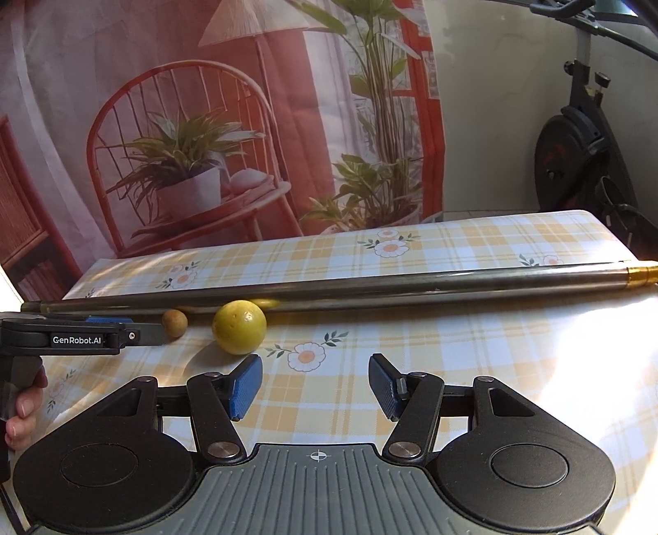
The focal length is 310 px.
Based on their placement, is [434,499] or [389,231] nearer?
[434,499]

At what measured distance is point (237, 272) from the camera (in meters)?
0.366

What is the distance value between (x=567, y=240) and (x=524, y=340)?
0.625 feet

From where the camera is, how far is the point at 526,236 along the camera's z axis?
0.304 meters

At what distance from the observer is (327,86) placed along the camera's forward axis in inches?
23.03

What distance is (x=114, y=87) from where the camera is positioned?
15.66 inches

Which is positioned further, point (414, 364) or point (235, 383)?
point (414, 364)

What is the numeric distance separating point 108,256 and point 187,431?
554mm

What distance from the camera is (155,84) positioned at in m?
0.435

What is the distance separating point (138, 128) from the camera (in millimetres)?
467

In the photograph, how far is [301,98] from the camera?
1.910ft

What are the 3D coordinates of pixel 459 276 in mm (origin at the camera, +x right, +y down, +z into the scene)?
(120, -10, 238)

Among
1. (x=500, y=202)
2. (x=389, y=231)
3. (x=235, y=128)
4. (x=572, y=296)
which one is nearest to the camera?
(x=572, y=296)

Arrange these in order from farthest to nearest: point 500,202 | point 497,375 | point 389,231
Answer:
1. point 500,202
2. point 389,231
3. point 497,375

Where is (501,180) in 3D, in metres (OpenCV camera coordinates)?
(0.801, -0.461, 1.089)

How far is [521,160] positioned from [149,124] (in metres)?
1.331

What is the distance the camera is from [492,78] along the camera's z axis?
0.845 m

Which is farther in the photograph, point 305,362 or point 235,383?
point 305,362

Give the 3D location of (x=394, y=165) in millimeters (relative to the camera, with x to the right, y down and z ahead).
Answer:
(211, -327, 759)

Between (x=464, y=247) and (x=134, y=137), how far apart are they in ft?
1.968

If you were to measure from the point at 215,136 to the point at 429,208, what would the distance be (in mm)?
656

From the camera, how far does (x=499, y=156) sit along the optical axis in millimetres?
1028

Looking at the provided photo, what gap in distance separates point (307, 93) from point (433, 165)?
43.3 centimetres
